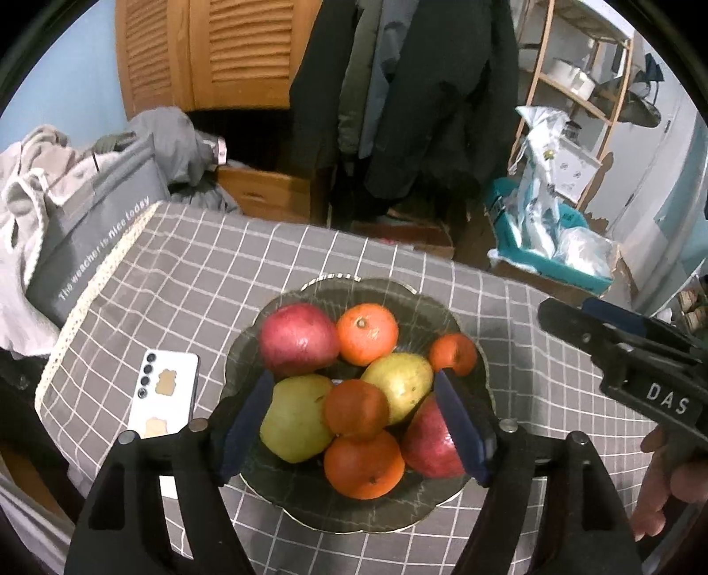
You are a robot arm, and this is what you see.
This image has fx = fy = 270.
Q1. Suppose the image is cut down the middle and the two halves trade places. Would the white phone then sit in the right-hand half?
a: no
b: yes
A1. b: yes

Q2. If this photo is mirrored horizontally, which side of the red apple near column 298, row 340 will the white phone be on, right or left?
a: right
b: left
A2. a: right

